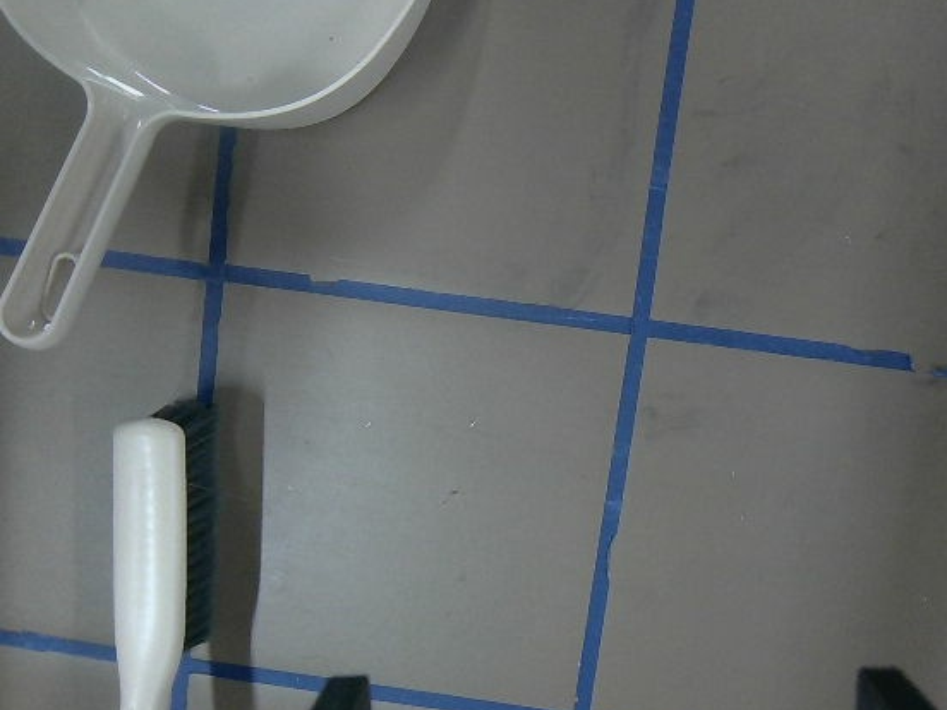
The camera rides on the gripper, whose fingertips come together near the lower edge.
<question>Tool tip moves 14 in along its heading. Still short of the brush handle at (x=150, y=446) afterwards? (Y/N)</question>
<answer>N</answer>
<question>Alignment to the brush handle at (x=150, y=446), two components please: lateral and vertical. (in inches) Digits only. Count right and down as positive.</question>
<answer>-8.8, -0.4</answer>
